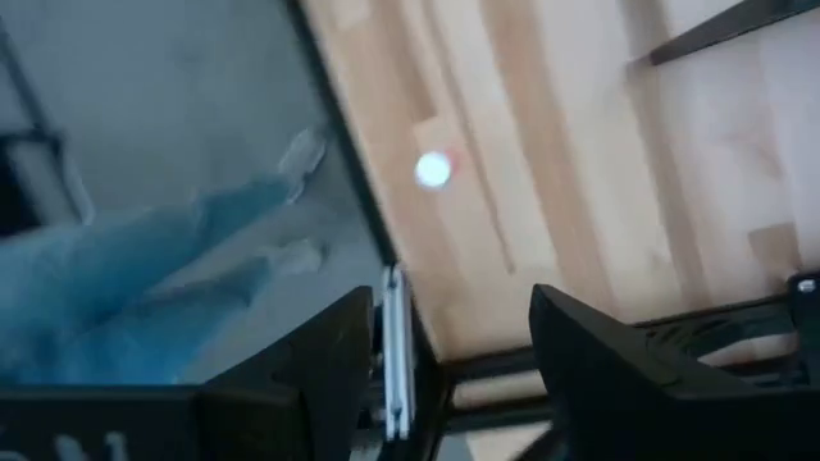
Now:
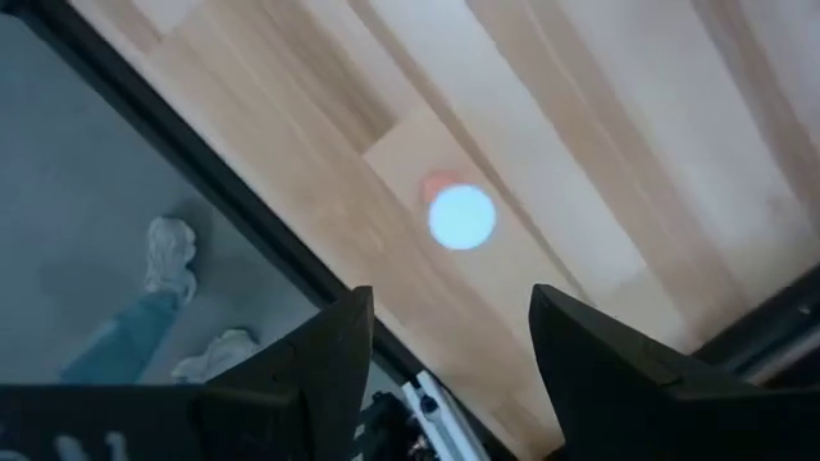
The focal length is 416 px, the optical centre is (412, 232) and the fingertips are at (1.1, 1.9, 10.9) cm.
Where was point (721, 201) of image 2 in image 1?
[617, 238]
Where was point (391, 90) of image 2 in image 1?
[439, 95]
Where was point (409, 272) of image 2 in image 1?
[413, 200]
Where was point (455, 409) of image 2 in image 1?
[407, 294]
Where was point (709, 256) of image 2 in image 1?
[598, 270]
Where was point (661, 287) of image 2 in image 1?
[562, 279]
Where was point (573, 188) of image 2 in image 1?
[524, 191]
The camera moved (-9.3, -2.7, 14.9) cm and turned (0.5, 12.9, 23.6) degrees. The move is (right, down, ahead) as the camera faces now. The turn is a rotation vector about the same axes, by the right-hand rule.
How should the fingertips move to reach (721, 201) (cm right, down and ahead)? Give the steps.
Match in image 1: (617, 238)
Lens distortion: small
With the camera's turn undone = (617, 238) rotated by (-0.5, -12.9, -23.6) degrees = (500, 183)
Parallax in x = 500 − 721 = -221 px
Pixels from centre = 500 − 412 = 88 px
Depth = (focal length × move right − pixels from centre × move ahead) / parallax = (416 × (-9.3) − 88 × 14.9) / (-221) = (-3868.8 − 1311.2) / (-221) = -5180 / (-221) = 23.4 cm
Right of the camera ≈ 17.6 cm
Down from the camera ≈ -1.8 cm
From the fingertips = (right, down, depth) − fingertips = (17.6, -1.8, 23.4) − (1.1, 1.9, 10.9) = (16.5, -3.7, 12.5) cm
Between the fingers? no
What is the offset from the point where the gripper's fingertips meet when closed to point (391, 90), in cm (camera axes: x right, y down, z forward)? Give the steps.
Match in image 1: (439, 95)
Lens distortion: small
With the camera's turn undone = (439, 95) rotated by (-0.5, -12.9, -23.6) degrees = (289, 115)
Parallax in x = 289 − 391 = -102 px
Pixels from centre = 289 − 412 = -123 px
Depth = (focal length × move right − pixels from centre × move ahead) / parallax = (416 × (-9.3) − (-123) × 14.9) / (-102) = (-3868.8 − (-1832.7)) / (-102) = -2036.1 / (-102) = 20.0 cm
Right of the camera = (x − centre x) × depth / focal length = (391 − 412) × 20.0 / 416 = -1.0 cm
Down from the camera = (y − centre y) × depth / focal length = (90 − 232) × 20.0 / 416 = -6.8 cm
From the fingertips = (right, down, depth) − fingertips = (-1.0, -6.8, 20.0) − (1.1, 1.9, 10.9) = (-2.1, -8.7, 9.1) cm
Between the fingers? no
